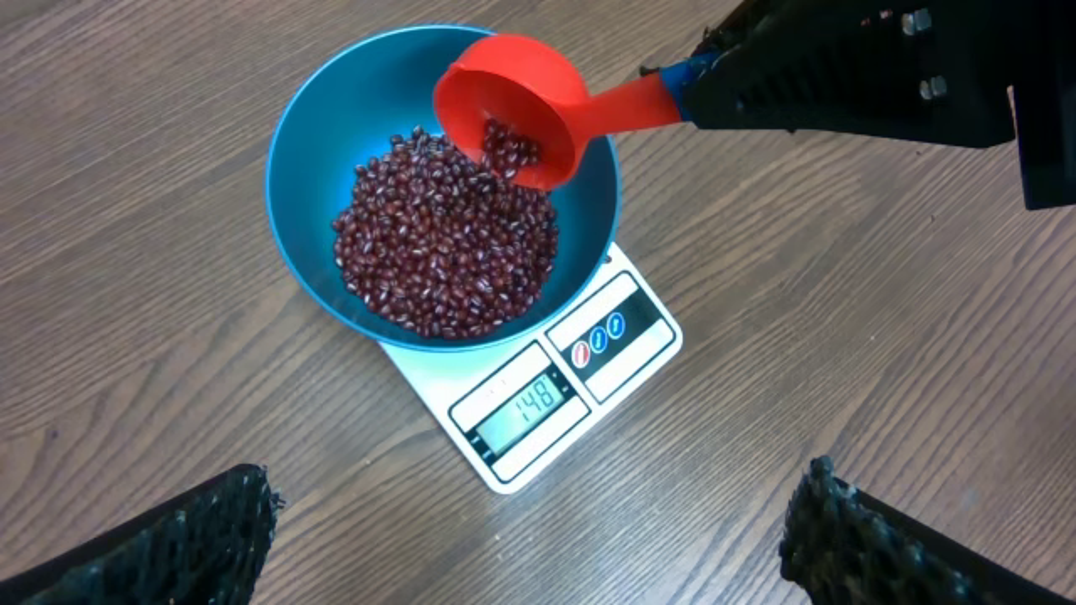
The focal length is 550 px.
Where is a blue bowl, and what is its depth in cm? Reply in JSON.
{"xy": [360, 103], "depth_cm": 29.4}
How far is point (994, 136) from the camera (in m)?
0.132
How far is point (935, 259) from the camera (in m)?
0.400
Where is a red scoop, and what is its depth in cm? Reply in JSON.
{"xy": [513, 83], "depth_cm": 20.2}
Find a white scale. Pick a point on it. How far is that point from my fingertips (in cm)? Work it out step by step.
Where the fingertips would meet: pixel (534, 497), depth ≈ 9.5 cm
White scale: pixel (522, 394), depth ≈ 32.3 cm
Forward = object depth - fingertip depth = 32.3 - 9.5 = 22.8 cm
Right of the fingertips ≈ -1.0 cm
Down from the fingertips ≈ 1.9 cm
Total distance = √(forward² + right² + down²) = √(22.8² + (-1.0)² + 1.9²) = 22.9 cm
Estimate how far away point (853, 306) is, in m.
0.382
